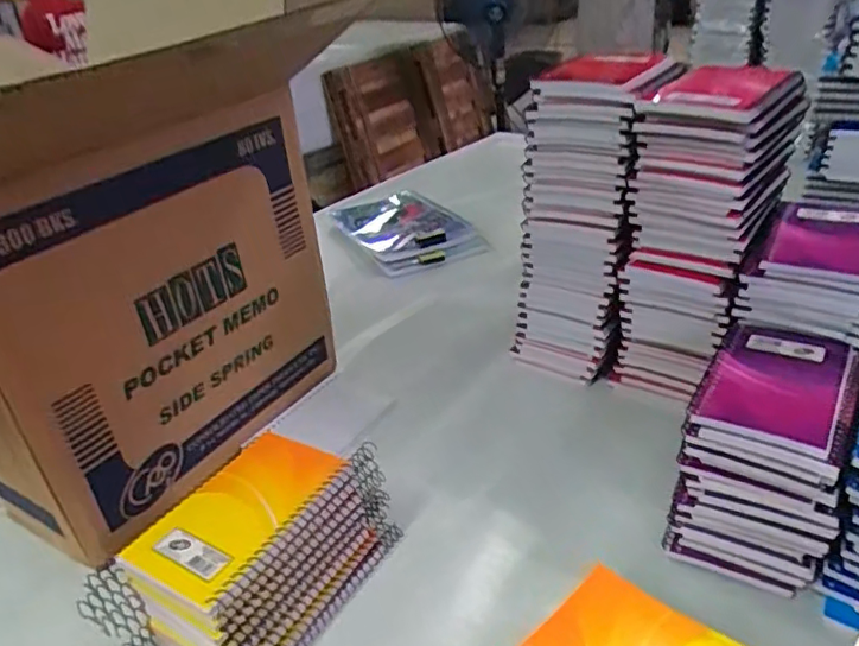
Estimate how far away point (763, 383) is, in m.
0.465
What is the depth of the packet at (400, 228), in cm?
101.7
